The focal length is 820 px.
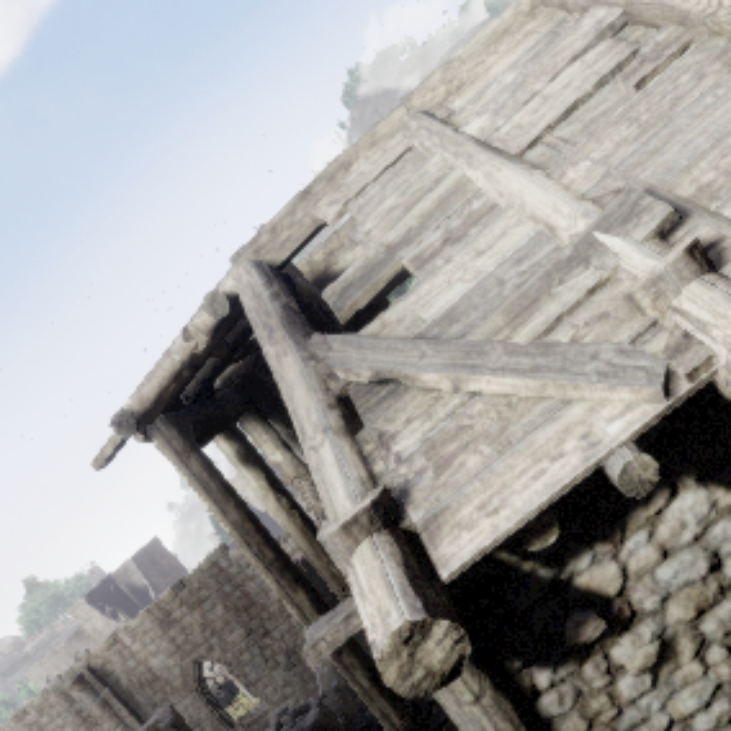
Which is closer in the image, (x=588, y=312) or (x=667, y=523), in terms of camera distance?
(x=667, y=523)

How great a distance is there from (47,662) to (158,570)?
14811mm

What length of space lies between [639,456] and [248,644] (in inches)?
1130

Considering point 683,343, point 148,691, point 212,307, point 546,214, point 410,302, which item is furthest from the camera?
point 148,691

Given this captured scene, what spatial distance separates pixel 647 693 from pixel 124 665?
29.8m

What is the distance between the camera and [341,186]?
386 inches

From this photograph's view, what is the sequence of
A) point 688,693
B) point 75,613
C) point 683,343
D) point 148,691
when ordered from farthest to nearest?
1. point 75,613
2. point 148,691
3. point 688,693
4. point 683,343

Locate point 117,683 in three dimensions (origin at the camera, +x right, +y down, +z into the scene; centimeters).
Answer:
(-973, 1247, 3114)

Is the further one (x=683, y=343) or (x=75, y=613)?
(x=75, y=613)

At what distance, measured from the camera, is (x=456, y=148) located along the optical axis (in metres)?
8.43

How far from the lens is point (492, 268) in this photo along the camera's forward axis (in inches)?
267

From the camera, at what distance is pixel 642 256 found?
548 cm

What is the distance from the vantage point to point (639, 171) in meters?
6.42

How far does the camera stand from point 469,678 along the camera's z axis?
16.6ft

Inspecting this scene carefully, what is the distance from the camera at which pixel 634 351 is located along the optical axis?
500 cm

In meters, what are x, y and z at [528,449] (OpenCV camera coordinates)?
(1.01, 0.53, 5.02)

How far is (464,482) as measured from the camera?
5.17 m

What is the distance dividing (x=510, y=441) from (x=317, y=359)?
2.50 metres

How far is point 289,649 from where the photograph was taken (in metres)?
30.5

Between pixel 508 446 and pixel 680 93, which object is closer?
pixel 508 446

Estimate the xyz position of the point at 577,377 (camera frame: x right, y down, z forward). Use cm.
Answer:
(130, 9, 503)

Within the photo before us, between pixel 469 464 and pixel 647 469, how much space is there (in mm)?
1184

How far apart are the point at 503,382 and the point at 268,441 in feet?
32.1
